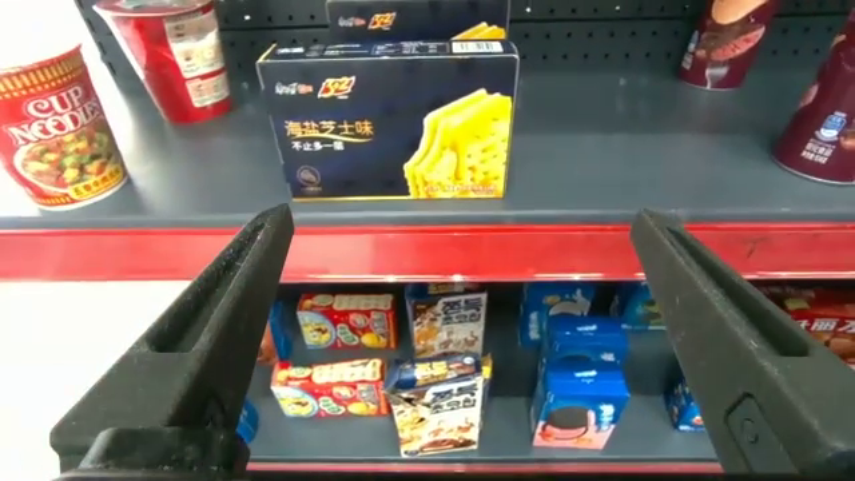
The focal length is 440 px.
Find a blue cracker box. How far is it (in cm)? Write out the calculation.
Pixel: (393, 111)
Edges: (271, 123), (512, 118)
Apparent span = √((512 − 271)² + (123 − 118)²) = 241 px
Real span ≈ 15.7 cm
Depth = focal length × real span ÷ apparent span = 440 × 15.7 ÷ 241 = 28.7 cm
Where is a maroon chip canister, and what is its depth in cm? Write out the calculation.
Pixel: (728, 34)
Edges: (698, 25), (755, 52)
Apparent span = √((755 − 698)² + (52 − 25)²) = 63 px
Real span ≈ 6.2 cm
Depth = focal length × real span ÷ apparent span = 440 × 6.2 ÷ 63 = 43.3 cm
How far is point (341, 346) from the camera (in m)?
0.710
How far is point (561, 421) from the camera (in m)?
0.545
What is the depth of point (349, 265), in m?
0.323
